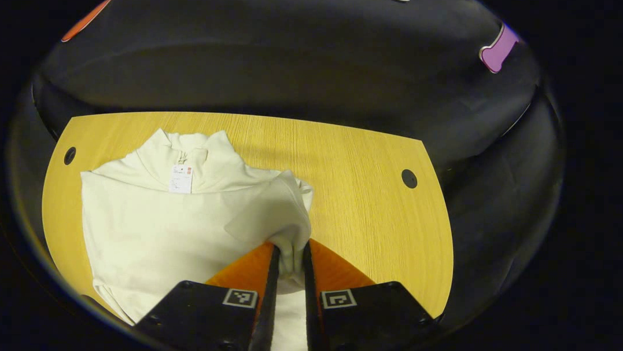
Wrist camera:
> Kindly provide the distance between the cream long-sleeved garment near [159, 220] and the wooden table near [368, 197].
Options: 35.3 centimeters | 72.0 centimeters
35.3 centimeters
> Kindly provide the distance between the spot at pixel [229, 35] and the spot at pixel [397, 57].
Options: 46.8 centimeters | 14.2 centimeters | 21.1 centimeters | 31.5 centimeters
31.5 centimeters
> Kindly provide the distance between the spot at pixel [435, 196] and the spot at pixel [306, 169].
Options: 17.3 centimeters | 34.1 centimeters | 67.1 centimeters | 132.3 centimeters
34.1 centimeters
> Kindly provide the distance between the spot at pixel [157, 256] and the spot at pixel [415, 75].
Options: 22.4 centimeters | 37.0 centimeters | 101.1 centimeters | 61.1 centimeters
61.1 centimeters
> Check if the cream long-sleeved garment near [159, 220] is closer to camera than the spot at pixel [415, 75].
Options: Yes | No
Yes
> Depth comparison between the spot at pixel [229, 35] and the wooden table near [368, 197]: which is farther?
Options: the spot at pixel [229, 35] | the wooden table near [368, 197]
the wooden table near [368, 197]
> Along the viewing direction, how far away is the spot at pixel [157, 256]?
Options: 10.4 centimeters | 16.7 centimeters
16.7 centimeters
